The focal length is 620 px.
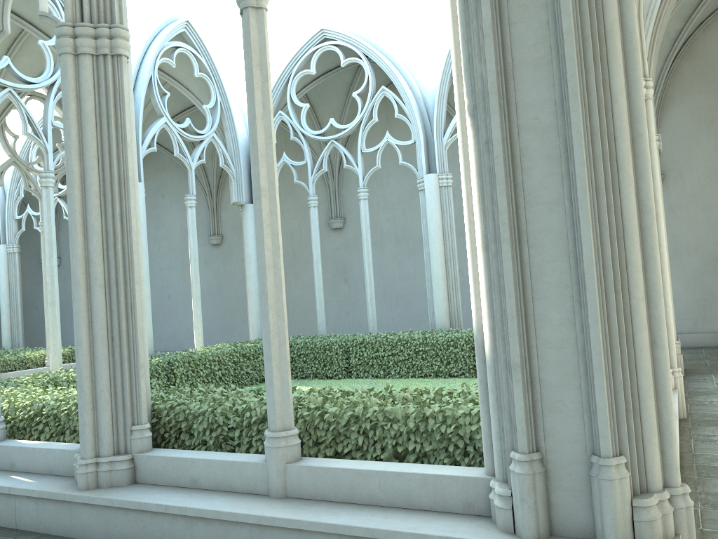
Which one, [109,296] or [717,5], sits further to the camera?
[717,5]

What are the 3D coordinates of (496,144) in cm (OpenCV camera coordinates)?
(74, -68, 338)

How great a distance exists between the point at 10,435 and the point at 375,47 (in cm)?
1052

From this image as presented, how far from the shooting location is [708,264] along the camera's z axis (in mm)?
14219

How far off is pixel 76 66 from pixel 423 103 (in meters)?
9.00

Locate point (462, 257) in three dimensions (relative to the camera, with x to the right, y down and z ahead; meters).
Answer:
(2.80, -0.31, 16.86)

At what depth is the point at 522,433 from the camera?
3.30 m

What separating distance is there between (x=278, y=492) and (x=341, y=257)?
14403 millimetres

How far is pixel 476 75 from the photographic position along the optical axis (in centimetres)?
351

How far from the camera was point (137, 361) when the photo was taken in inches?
197

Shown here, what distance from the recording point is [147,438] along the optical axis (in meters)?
4.97

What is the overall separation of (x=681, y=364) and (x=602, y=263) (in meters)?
8.32

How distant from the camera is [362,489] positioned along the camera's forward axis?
4014mm

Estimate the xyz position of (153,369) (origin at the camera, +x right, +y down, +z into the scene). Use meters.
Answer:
(-3.36, 1.64, 10.19)

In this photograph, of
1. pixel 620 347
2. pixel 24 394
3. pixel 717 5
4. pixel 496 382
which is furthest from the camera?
pixel 717 5

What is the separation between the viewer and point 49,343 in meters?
9.80

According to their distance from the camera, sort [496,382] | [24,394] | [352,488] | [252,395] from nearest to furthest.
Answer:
[496,382] < [352,488] < [252,395] < [24,394]

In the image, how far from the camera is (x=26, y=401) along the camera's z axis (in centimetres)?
641

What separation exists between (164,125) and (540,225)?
10.6 metres

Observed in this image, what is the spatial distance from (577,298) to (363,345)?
9.23m

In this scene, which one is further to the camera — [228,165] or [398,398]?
[228,165]

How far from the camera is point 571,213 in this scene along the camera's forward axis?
327cm
